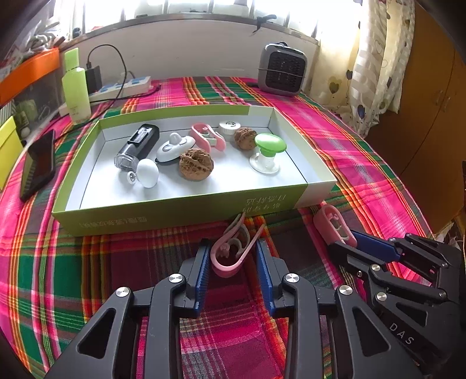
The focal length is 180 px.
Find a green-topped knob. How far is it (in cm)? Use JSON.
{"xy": [269, 145], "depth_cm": 16.5}
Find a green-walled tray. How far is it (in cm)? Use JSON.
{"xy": [175, 210], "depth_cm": 11.6}
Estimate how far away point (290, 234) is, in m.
0.144
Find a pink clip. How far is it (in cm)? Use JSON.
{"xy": [233, 247], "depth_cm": 12.9}
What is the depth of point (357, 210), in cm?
17.2
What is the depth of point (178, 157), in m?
0.161
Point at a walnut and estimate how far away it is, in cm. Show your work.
Position in the image: (195, 166)
Opposite edges: (178, 164), (213, 164)
Size in pixels = 213 − 178 = 35 px
True size ≈ 3.1 cm
Distance = focal length × true size / size in pixels = 180 × 3.1 / 35 = 15.9 cm
